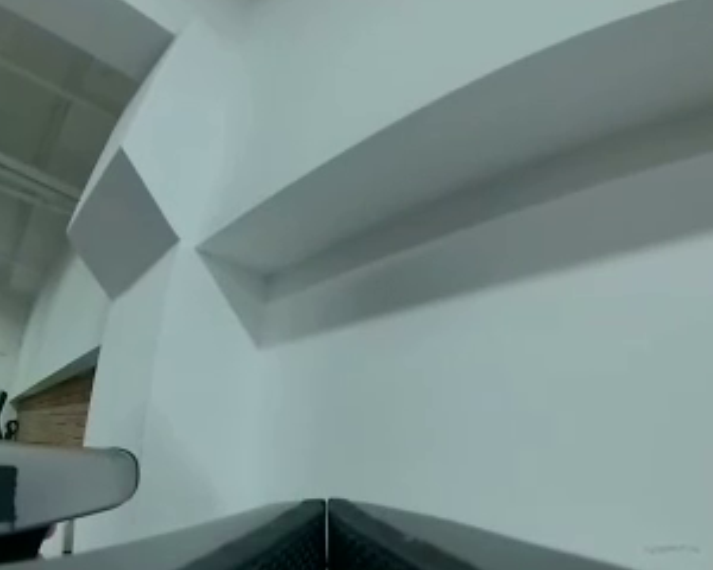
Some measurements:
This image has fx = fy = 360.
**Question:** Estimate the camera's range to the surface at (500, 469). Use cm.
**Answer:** 33.6 cm from the camera.

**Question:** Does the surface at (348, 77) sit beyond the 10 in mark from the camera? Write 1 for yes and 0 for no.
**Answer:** 1

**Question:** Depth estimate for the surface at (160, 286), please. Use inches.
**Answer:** Estimated at 22.4 in.

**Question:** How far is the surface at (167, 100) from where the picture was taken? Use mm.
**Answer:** Close to 642 mm.

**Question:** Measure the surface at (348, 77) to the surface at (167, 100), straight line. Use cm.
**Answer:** ~40.7 cm

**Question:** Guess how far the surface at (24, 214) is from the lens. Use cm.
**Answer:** That's 262.7 cm.

